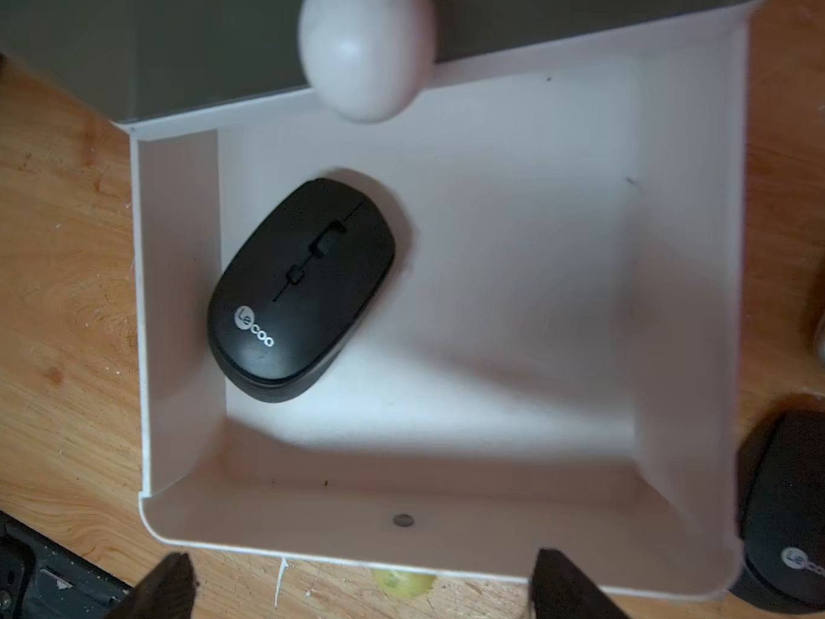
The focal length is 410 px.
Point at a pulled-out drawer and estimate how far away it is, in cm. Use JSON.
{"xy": [724, 304], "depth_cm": 12.3}
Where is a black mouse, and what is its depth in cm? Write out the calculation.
Position in the image: (299, 292)
Edges: (230, 380), (366, 195)
Span in the image = √((366 − 230)² + (380 − 195)²) = 230 px
True span ≈ 9.4 cm
Distance from the camera = focal length × true span / span in the image = 410 × 9.4 / 230 = 16.8 cm
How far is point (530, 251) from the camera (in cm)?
16.2
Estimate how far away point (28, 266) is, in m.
0.327
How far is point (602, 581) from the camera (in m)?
0.139
